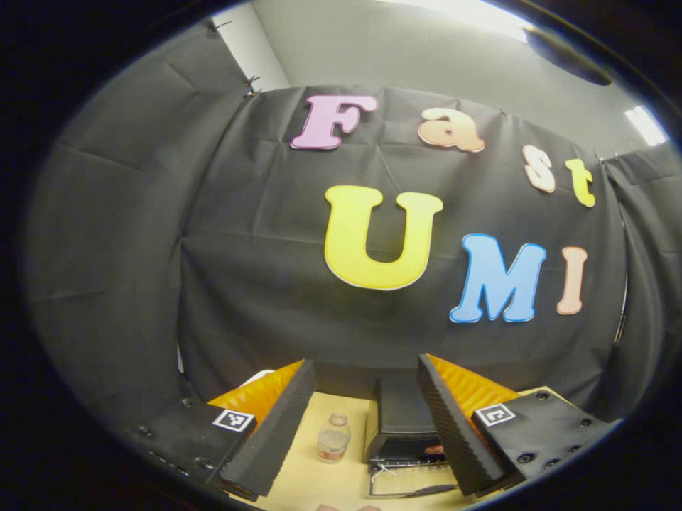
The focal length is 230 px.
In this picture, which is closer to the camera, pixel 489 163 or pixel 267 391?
pixel 267 391

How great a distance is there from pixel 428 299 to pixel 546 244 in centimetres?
54.2

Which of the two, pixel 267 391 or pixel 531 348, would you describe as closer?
pixel 267 391

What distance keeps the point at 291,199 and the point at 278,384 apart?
0.679 m

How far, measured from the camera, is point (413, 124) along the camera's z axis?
2.248 feet

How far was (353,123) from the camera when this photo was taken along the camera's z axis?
28.21 inches

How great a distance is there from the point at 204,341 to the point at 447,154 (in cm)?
114.3

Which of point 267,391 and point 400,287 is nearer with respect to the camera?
point 267,391

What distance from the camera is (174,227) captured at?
1.994ft

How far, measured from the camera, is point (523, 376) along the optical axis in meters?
0.536

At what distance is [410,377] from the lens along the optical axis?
514mm

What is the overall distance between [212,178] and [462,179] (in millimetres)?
894

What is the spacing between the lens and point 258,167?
74.0 cm

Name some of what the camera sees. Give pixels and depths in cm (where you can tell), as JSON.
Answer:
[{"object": "small plastic bottle", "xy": [334, 438]}, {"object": "oven", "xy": [404, 419], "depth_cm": 32.7}]

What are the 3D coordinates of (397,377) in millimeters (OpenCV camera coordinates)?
(145, 373, 512)

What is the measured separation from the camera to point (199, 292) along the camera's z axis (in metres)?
0.667

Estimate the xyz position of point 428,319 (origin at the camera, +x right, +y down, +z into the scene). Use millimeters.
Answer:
(260, 220, 622)

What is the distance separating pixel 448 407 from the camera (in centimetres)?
7.1
